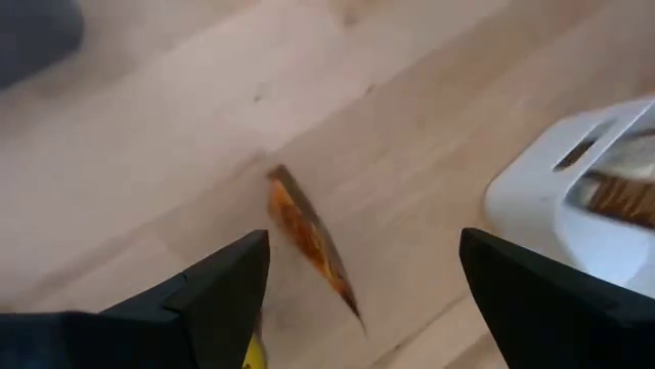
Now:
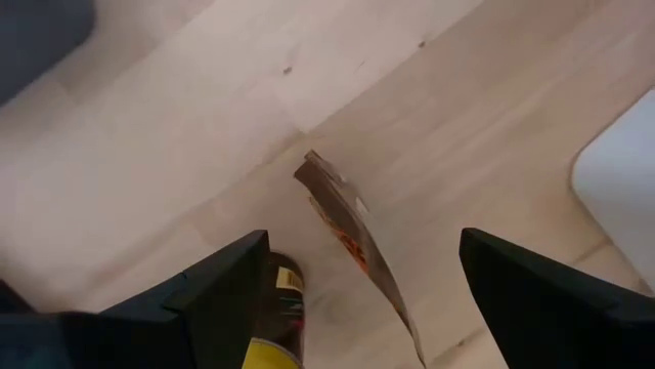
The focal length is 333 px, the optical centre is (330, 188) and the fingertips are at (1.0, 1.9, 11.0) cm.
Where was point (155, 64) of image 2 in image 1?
[135, 84]
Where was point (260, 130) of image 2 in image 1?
[229, 148]
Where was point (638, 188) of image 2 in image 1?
[532, 215]
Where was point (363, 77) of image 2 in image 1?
[321, 111]
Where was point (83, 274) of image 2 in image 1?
[36, 278]
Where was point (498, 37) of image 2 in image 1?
[430, 89]
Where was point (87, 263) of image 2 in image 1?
[42, 268]
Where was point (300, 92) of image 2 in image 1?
[267, 119]
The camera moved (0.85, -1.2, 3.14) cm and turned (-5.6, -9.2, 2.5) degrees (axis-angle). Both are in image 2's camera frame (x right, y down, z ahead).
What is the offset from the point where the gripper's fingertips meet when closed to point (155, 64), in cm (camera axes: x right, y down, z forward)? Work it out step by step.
In image 1: (135, 84)
Lens distortion: small
Corrected for the turn = (135, 84) rotated by (5.6, 9.2, -2.5) degrees = (191, 64)
Shift in x = 191 − 155 = 36 px
Pixels from centre = 191 − 330 = -139 px
Depth = (focal length × move right − pixels from centre × move ahead) ÷ shift = (333 × 0.85 − (-139) × 3.14) ÷ 36 = (283.05 − (-436.46)) ÷ 36 = 719.51 ÷ 36 = 20.0 cm
Right of the camera = (x − centre x) × depth ÷ focal length = (155 − 330) × 20.0 ÷ 333 = -10.5 cm
Down from the camera = (y − centre y) × depth ÷ focal length = (64 − 188) × 20.0 ÷ 333 = -7.4 cm
From the fingertips = (right, down, depth) − fingertips = (-10.5, -7.4, 20.0) − (1.0, 1.9, 11.0) = (-11.5, -9.3, 9.0) cm
Between the fingers? no
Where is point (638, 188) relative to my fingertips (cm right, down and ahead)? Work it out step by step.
In image 1: (532, 215)
Lens distortion: small, but the parallax is too slight for a reliable depth
Depth by eye ≈ 23.4 cm
Right of the camera ≈ 22.0 cm
Down from the camera ≈ 0.0 cm
From the fingertips = (right, down, depth) − fingertips = (22.0, 0.0, 23.4) − (1.0, 1.9, 11.0) = (21.0, -1.9, 12.4) cm
Between the fingers? no
